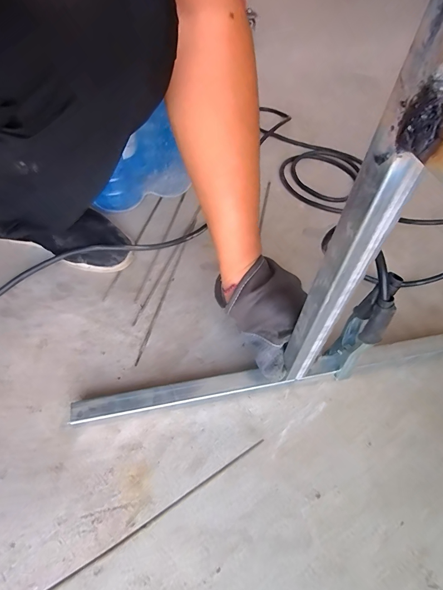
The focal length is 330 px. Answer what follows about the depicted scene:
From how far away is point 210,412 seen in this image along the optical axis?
0.402 metres

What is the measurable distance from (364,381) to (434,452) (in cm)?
10.6

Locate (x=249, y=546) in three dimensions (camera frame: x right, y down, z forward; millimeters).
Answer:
(28, 249, 325)

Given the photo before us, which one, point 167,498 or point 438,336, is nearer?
point 167,498

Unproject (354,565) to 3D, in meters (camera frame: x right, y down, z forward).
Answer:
(0.130, 0.266, 0.323)

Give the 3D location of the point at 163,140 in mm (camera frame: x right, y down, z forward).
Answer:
(-94, -252, 543)

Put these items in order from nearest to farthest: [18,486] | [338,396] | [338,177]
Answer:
[18,486] → [338,396] → [338,177]

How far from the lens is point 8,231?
0.474 metres

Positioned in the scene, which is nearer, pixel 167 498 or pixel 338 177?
pixel 167 498

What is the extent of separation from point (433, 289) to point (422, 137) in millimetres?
464

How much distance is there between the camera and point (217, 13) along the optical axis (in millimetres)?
257

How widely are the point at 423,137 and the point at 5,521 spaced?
1.514 feet

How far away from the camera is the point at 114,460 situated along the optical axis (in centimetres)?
36.5

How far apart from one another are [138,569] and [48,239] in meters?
0.430

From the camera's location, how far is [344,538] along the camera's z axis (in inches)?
13.21

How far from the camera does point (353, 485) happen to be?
36.6cm

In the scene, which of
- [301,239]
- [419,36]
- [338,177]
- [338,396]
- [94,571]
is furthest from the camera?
[338,177]

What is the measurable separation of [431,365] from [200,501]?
0.352m

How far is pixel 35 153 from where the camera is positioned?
0.270 meters

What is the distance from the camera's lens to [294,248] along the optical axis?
0.577 m

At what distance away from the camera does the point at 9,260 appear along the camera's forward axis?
527 mm

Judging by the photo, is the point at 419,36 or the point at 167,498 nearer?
the point at 419,36

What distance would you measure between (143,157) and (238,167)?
0.280 meters
